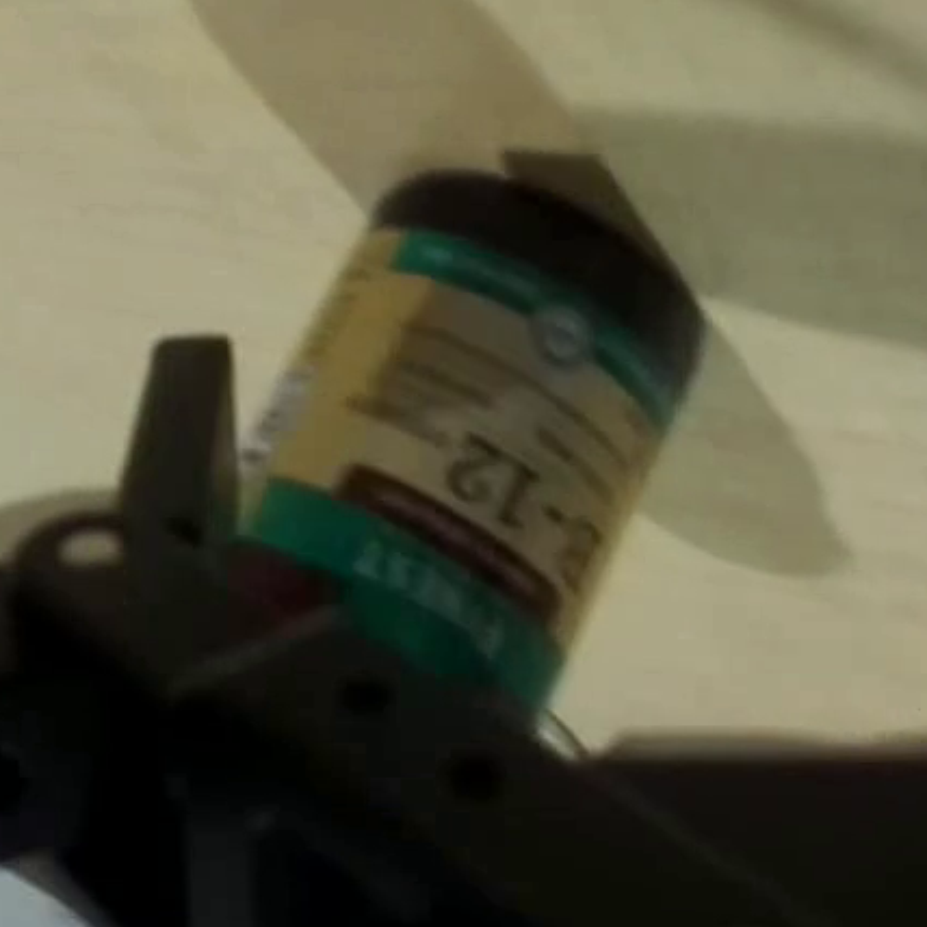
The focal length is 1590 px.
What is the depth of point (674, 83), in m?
0.169
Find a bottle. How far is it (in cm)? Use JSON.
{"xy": [473, 434], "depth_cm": 17.1}
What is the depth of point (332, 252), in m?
0.247
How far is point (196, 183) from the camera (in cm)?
24.9
